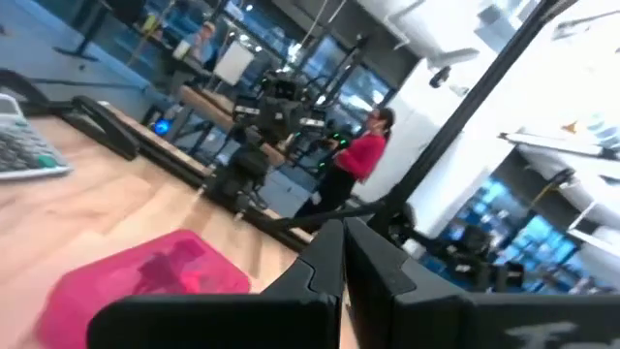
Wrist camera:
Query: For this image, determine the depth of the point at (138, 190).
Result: ~0.575 metres.
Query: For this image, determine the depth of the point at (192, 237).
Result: ~0.447 metres.
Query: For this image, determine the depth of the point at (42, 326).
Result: ~0.268 metres.
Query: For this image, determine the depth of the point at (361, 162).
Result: ~2.349 metres.
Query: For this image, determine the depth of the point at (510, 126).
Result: ~3.608 metres.
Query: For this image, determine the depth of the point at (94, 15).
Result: ~3.340 metres.
